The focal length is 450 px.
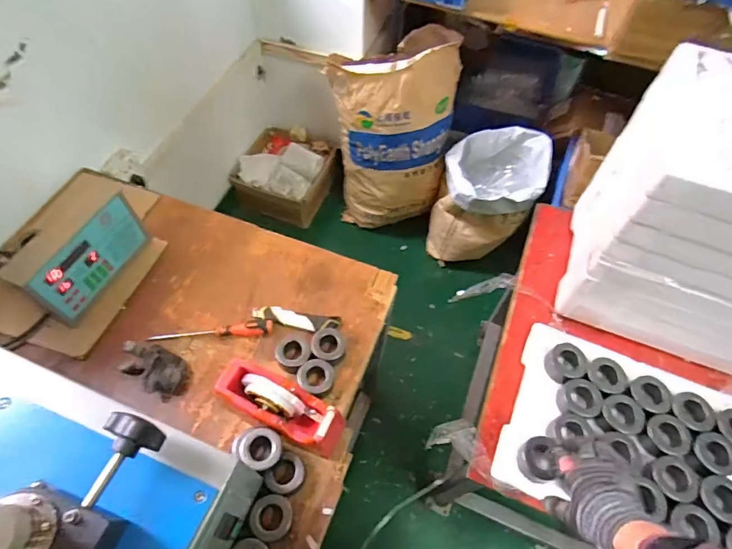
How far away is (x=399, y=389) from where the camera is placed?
144.6 cm

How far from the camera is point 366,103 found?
134.5 centimetres

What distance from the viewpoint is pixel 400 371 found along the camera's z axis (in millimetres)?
1479

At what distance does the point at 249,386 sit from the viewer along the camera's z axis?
0.688 m

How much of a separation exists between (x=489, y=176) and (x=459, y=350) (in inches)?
23.85

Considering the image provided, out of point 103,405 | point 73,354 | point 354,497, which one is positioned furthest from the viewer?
point 354,497

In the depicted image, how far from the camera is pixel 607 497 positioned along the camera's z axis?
0.507m

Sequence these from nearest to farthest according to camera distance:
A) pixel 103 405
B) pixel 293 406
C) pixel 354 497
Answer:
pixel 103 405 → pixel 293 406 → pixel 354 497

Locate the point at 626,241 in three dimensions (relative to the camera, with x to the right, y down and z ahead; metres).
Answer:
(0.366, -0.047, 0.629)

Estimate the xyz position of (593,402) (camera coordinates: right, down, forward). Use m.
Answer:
(0.360, 0.202, 0.706)

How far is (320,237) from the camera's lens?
178.8 centimetres

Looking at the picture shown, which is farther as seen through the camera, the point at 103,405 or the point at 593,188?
the point at 593,188

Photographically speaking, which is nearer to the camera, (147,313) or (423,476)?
(147,313)

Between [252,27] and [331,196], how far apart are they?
64.7 cm

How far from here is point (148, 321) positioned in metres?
0.831

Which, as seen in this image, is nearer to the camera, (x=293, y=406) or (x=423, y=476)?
(x=293, y=406)

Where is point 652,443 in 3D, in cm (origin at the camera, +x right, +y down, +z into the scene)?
(43.2, 25.5, 67.5)

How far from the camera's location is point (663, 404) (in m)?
0.704

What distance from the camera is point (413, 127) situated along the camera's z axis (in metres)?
1.389

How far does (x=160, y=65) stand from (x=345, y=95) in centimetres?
51.0

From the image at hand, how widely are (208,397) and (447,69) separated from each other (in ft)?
3.689

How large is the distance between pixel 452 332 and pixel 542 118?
895 mm

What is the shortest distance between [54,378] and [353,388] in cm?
44.2
